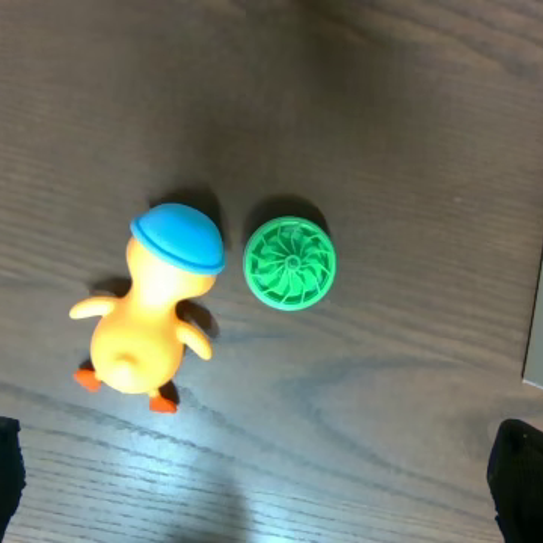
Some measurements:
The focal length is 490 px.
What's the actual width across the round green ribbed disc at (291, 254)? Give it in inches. 2.0 inches.
